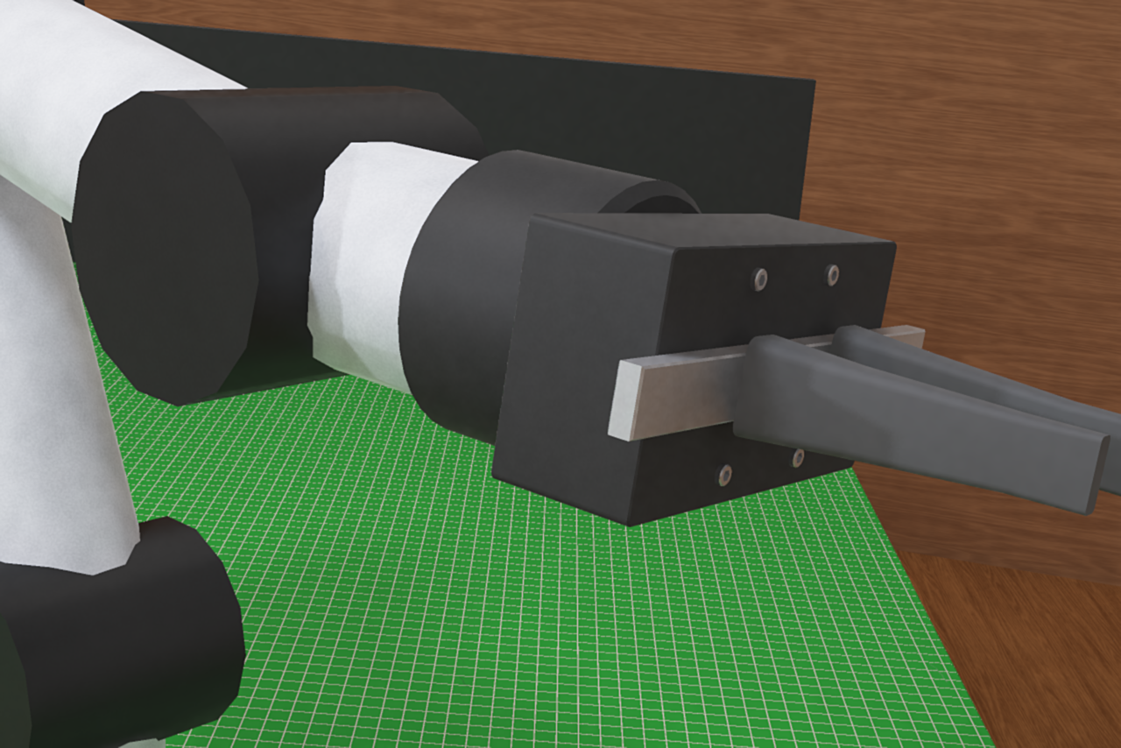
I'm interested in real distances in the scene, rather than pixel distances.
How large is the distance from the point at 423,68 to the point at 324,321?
1.375 metres

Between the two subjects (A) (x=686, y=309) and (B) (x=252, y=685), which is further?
(B) (x=252, y=685)

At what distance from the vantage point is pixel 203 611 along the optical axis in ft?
1.980

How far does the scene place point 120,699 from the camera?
57.7 centimetres

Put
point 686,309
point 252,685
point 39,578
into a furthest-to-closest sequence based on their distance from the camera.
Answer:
1. point 252,685
2. point 39,578
3. point 686,309

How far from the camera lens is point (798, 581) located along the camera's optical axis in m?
1.086

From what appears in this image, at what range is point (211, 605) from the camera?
607 mm

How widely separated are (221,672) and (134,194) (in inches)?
9.24

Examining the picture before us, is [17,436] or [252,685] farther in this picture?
[252,685]

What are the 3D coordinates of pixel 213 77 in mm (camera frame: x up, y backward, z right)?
(87, -489, -101)

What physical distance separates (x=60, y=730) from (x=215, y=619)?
0.068 m

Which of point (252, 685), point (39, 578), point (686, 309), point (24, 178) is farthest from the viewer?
point (252, 685)

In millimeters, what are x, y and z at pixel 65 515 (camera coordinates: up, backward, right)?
(-50, -585, -173)

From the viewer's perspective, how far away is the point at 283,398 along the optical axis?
4.550 ft

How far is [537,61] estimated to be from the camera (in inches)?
69.09

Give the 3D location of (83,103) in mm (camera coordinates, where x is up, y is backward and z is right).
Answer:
(79, -488, -139)

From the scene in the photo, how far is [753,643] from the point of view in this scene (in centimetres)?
98.5

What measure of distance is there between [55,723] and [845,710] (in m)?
0.480

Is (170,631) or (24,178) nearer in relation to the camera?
(24,178)

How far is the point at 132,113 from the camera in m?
0.431

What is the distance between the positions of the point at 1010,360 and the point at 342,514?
2.108 meters

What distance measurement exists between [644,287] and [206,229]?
5.30 inches

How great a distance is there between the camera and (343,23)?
124.61 inches
